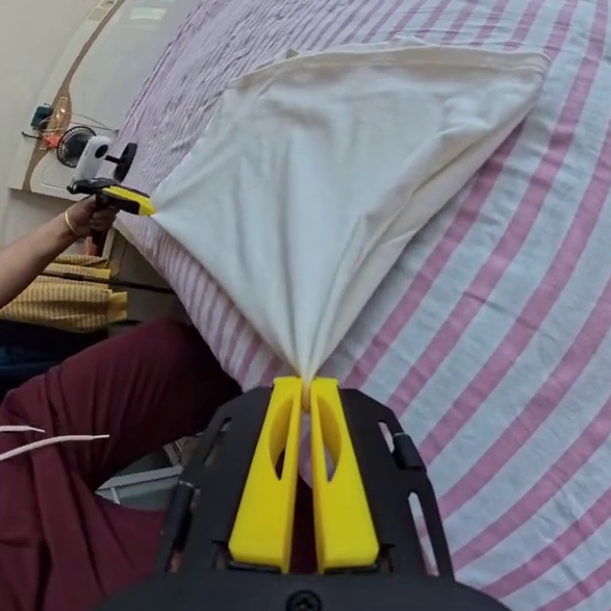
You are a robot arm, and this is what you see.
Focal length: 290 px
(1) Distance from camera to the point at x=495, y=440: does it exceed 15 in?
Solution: No.
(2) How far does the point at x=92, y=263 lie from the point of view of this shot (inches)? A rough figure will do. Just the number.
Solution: 55
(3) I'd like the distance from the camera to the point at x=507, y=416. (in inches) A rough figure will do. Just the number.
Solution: 7
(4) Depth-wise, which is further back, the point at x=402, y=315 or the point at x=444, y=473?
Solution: point at x=402, y=315
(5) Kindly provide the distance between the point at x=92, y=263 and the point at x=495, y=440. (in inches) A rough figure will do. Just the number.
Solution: 73
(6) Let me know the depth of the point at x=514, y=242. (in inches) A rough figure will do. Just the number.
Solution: 8
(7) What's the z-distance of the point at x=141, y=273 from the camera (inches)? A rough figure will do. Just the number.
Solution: 62
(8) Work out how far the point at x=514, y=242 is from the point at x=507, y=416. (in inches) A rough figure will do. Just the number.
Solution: 5
